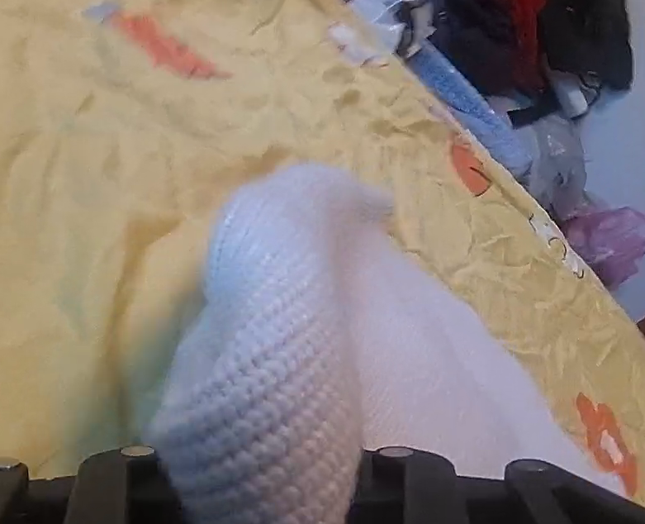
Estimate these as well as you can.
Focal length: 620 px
[request] Estimate depth: the spot at 639,413. A rough figure will do.
[reply] I'd say 543 millimeters.
[request] Give me the range from the camera to the spot at 230,59. A rough figure will do.
[reply] That's 377 millimeters.
[request] Which one is more distant from the lens: the spot at 473,39 or the spot at 97,224?
[reply] The spot at 473,39, I'd say.
